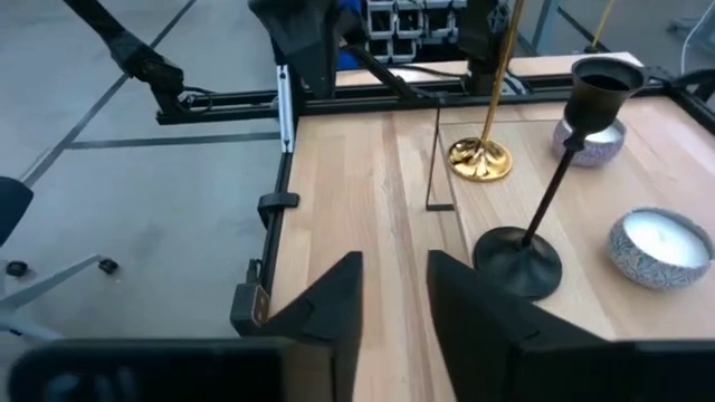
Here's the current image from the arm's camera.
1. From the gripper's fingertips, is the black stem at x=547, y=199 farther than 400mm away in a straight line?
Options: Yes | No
No
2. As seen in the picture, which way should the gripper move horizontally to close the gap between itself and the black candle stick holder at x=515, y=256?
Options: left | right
right
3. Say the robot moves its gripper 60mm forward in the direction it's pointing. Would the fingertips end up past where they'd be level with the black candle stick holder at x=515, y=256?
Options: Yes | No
No
